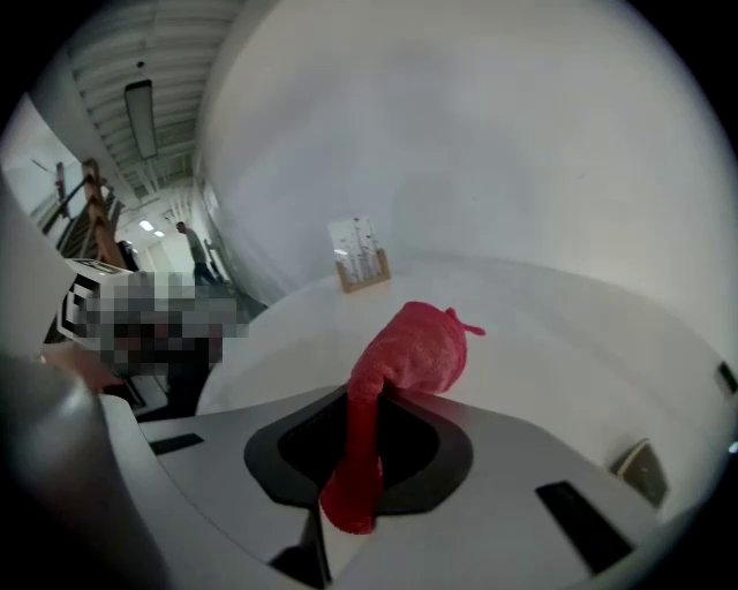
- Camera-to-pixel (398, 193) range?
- about 0.429 m
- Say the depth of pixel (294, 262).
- about 0.981 m
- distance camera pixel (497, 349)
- about 0.171 m
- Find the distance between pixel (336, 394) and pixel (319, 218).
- about 0.708 m
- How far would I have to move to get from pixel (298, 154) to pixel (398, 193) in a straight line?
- about 0.465 m
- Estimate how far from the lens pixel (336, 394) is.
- about 0.089 m
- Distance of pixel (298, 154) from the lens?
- about 0.547 m
